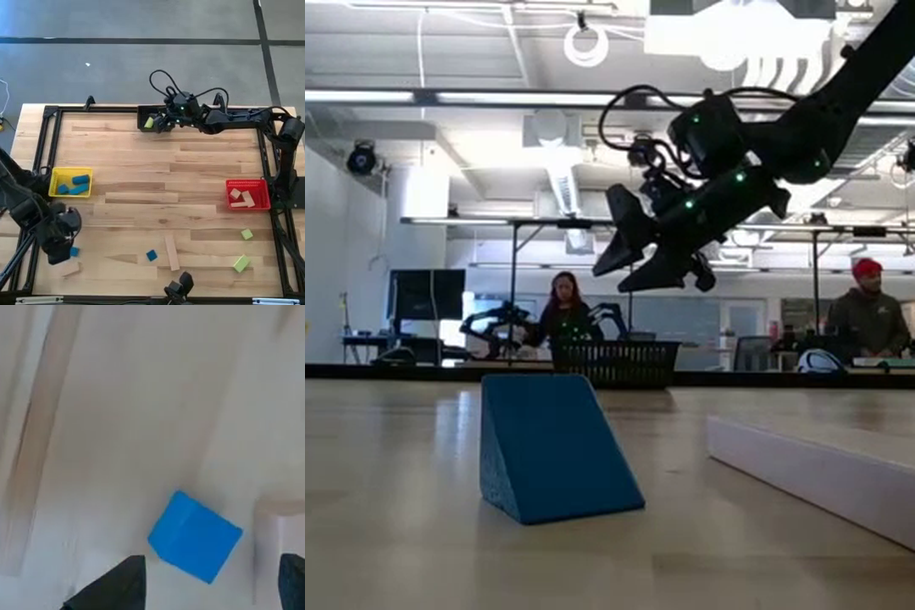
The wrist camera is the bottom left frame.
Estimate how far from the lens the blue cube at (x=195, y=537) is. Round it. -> Roughly 18 cm.
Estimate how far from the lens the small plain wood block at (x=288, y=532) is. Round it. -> Roughly 21 cm.
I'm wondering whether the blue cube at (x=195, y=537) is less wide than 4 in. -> Yes.
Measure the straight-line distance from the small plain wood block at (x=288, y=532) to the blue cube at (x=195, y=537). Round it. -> Roughly 6 cm.
